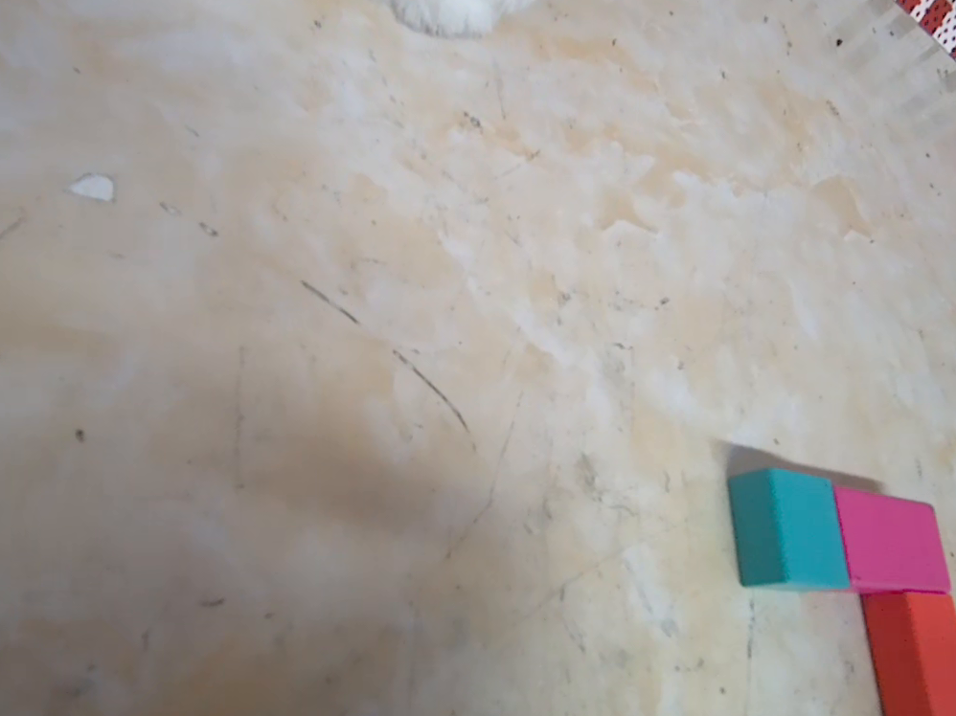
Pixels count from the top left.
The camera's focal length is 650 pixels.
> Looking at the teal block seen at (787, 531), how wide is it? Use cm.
Around 3.2 cm across.
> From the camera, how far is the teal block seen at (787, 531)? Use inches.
Close to 7.0 in.
